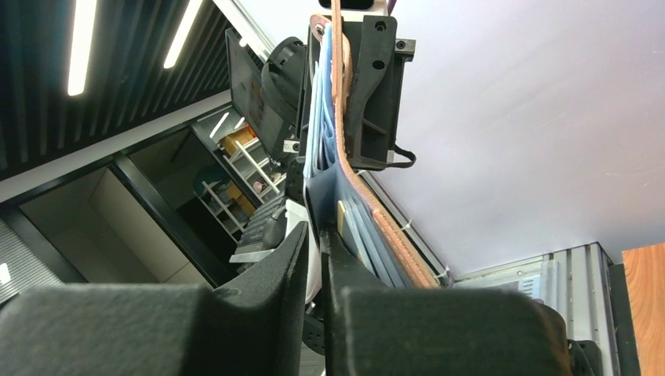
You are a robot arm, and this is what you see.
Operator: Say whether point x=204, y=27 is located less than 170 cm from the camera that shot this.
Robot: No.
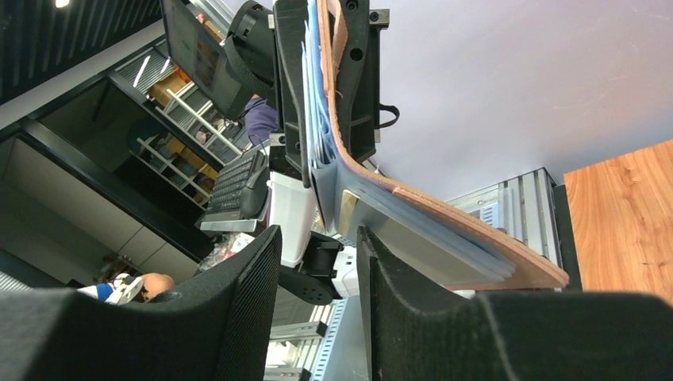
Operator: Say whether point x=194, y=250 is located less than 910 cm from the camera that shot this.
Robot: Yes.
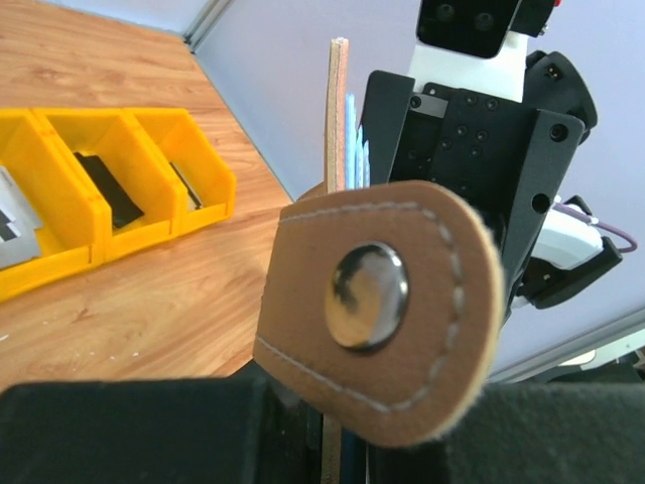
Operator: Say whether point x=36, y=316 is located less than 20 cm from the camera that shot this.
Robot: No.
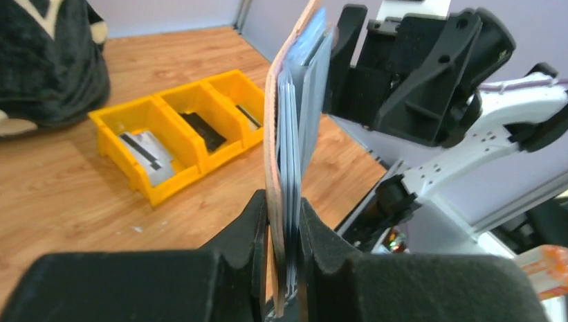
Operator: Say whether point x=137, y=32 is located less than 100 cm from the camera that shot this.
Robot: Yes.
